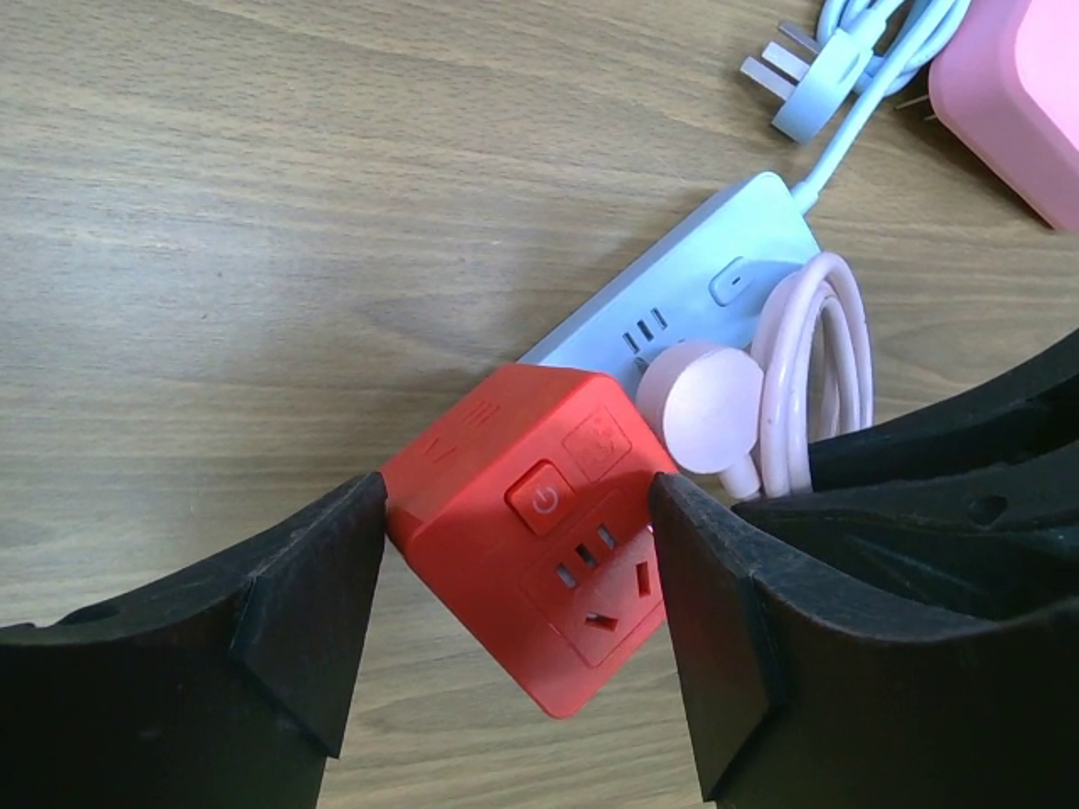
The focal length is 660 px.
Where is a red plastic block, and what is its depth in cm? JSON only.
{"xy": [518, 496], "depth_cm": 13.5}
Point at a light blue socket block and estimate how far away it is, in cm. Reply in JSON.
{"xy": [702, 282], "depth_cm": 21.6}
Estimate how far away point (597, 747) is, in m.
0.26
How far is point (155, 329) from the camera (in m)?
0.19
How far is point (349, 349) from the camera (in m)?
0.20
